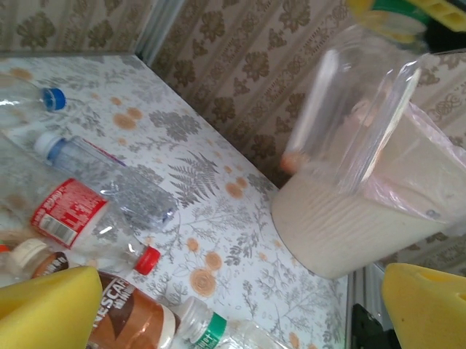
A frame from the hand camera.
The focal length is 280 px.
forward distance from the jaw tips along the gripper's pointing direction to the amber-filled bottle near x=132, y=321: 9 cm
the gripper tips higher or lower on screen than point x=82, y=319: higher
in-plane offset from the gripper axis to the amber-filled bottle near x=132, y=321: 9 cm to the left, 15 cm down
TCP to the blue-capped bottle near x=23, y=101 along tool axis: 28 cm
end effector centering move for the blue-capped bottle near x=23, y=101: 26 cm to the left, 0 cm up
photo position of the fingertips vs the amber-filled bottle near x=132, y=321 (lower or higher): higher
